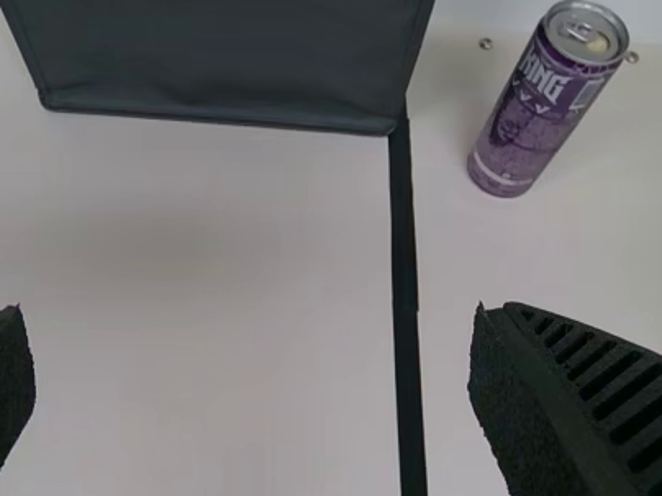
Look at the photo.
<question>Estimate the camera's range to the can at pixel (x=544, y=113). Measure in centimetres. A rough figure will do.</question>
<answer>44 cm.</answer>
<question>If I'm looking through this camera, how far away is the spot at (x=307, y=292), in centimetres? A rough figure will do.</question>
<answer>47 cm.</answer>
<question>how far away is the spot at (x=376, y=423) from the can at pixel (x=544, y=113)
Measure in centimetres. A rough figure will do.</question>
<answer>24 cm.</answer>
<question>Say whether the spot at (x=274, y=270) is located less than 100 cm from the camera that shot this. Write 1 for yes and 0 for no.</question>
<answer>1</answer>
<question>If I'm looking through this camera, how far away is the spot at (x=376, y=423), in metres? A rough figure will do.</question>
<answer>0.43 m.</answer>
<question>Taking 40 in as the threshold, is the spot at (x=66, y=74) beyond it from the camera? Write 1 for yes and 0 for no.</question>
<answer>0</answer>
